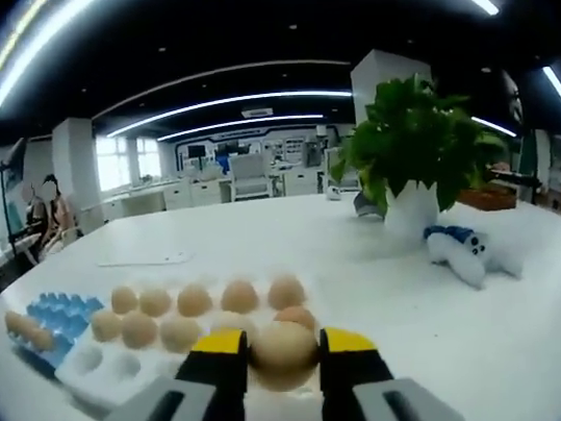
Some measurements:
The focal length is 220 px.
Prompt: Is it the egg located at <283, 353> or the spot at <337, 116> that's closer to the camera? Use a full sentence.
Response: Checking the egg located at <283, 353> against the spot at <337, 116>, the one with less depth is the egg located at <283, 353>.

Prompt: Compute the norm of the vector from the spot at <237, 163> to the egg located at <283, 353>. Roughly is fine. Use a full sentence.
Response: Between the spot at <237, 163> and the egg located at <283, 353>, the distance is 249 cm.

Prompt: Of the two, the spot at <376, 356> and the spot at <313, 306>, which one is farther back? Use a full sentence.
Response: Ranking the spot at <376, 356> and the spot at <313, 306> by depth, the farther comes out as the spot at <313, 306>.

